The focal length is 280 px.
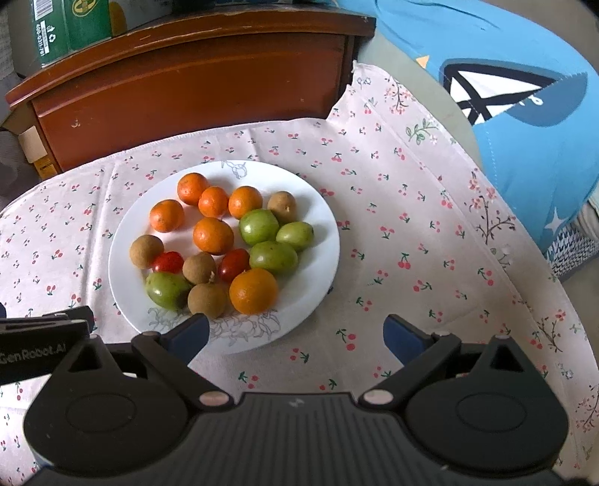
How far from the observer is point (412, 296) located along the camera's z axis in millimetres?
215

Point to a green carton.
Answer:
(71, 26)

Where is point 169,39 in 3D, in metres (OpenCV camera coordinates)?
(-0.137, -0.228, 0.211)

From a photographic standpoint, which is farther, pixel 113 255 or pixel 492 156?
pixel 113 255

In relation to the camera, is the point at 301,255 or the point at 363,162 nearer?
the point at 301,255

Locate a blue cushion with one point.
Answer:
(524, 93)

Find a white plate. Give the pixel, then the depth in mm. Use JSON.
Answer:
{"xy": [318, 217], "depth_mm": 246}

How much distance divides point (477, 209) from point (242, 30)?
297 millimetres

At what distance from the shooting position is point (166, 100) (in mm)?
285

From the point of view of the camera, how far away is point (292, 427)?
4.7cm

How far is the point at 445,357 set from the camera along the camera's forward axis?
6.9 centimetres

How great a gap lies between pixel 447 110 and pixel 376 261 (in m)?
0.153

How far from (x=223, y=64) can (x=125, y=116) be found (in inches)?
5.56

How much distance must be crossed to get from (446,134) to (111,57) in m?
0.355

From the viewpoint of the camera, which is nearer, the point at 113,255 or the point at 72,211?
the point at 113,255

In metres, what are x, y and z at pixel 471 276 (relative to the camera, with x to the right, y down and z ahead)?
(0.156, 0.022, 0.213)

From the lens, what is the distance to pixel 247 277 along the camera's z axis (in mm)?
184

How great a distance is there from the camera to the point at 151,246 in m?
0.203

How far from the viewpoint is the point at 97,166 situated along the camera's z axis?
29.7 centimetres

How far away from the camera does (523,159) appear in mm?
140
